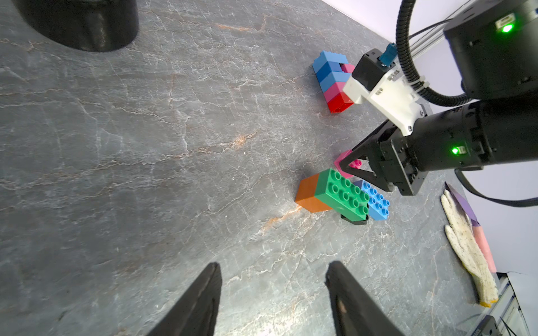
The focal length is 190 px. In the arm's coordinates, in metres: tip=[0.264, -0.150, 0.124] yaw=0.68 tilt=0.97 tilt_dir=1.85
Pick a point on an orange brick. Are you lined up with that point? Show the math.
Orange brick: at (310, 195)
Where the gripper would land, going straight down: (214, 261)
Gap right in the picture ~ 0.097 m
Gap up in the picture ~ 0.066 m
Picture right, in the arm's axes = (cos(yaw), sin(yaw)) = (cos(0.68), sin(0.68)) = (0.778, 0.629)
Picture up, in the arm's axes = (-sin(yaw), cos(yaw)) = (-0.629, 0.778)
Move = gap right * picture right + gap up * picture up = 0.097 * (0.778, 0.629) + 0.066 * (-0.629, 0.778) = (0.034, 0.112) m
Goal = tip + move = (0.264, -0.150) + (0.034, 0.112) = (0.298, -0.038) m
Length of the move = sqrt(0.034**2 + 0.112**2) = 0.117 m
Lined up (within 0.02 m)? 0.117 >= 0.02, so no
